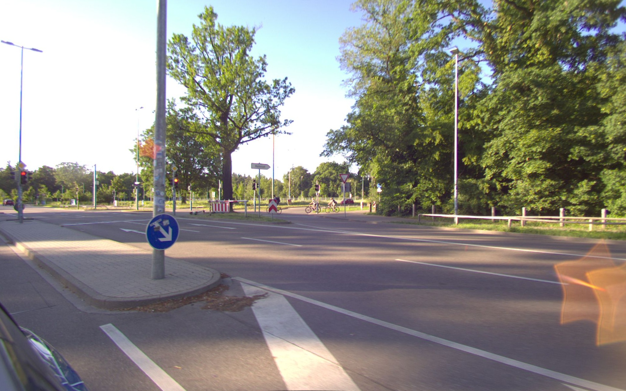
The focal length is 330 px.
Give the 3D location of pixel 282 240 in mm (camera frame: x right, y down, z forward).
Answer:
(-854, 1516, 10883)

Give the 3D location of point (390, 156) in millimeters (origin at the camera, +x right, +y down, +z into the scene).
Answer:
(6262, -2806, 24689)

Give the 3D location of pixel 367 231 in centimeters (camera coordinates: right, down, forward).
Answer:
(249, 153, 1367)

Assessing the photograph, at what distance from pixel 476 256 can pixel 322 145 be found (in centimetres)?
2149

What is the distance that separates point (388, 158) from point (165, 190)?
6536 cm

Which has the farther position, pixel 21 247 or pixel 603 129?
pixel 603 129

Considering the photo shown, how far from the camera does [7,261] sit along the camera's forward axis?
8.10 m

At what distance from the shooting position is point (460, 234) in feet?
44.1

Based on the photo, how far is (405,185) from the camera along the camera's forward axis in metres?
23.9

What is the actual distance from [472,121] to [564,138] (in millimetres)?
5091

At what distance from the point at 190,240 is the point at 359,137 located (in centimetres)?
1510

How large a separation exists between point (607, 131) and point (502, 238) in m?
10.1

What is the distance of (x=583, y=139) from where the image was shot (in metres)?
17.2

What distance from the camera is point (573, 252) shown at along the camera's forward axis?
844 centimetres

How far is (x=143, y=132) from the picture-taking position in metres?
73.3

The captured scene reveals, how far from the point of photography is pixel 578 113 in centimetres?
1838

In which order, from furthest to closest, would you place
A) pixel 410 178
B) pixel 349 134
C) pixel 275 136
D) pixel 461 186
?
1. pixel 275 136
2. pixel 410 178
3. pixel 349 134
4. pixel 461 186

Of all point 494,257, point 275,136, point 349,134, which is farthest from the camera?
point 275,136

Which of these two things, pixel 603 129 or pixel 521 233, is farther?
pixel 603 129

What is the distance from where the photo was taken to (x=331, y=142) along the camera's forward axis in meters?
26.6

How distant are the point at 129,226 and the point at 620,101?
2499cm

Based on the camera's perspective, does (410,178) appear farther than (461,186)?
Yes

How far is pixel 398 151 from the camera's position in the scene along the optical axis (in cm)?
2613
